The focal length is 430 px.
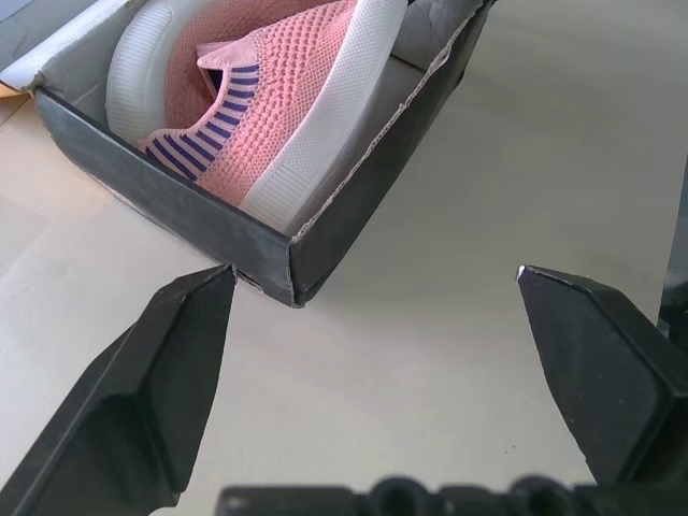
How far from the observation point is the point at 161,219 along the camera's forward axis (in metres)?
0.182

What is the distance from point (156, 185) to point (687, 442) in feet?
0.524

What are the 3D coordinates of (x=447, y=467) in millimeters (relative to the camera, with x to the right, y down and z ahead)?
(44, 88, 177)

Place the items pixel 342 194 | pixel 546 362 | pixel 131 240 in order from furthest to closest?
1. pixel 131 240
2. pixel 342 194
3. pixel 546 362

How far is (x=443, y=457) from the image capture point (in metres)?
0.178

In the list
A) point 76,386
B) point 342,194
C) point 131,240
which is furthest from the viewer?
point 131,240

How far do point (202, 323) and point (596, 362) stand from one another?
0.071 m

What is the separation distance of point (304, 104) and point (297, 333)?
10.0cm

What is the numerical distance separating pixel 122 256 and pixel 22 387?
0.225 feet

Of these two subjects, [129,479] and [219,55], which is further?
[219,55]

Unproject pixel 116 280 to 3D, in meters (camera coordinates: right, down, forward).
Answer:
(-0.107, 0.010, 0.199)

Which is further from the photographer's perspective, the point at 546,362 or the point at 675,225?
the point at 675,225

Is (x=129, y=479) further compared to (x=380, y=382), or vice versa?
(x=380, y=382)

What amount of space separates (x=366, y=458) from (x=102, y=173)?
0.535 ft

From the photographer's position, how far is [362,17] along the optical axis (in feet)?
0.558

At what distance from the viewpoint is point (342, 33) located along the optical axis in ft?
0.572

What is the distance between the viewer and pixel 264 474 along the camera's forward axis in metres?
0.171

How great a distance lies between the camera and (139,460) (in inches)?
2.50

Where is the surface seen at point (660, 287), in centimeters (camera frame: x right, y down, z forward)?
(16.5, 1.5, 21.8)

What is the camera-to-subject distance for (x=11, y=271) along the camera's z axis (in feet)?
0.641

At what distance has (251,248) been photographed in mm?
150

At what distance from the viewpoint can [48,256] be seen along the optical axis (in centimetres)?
20.0

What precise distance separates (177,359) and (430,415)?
0.142m
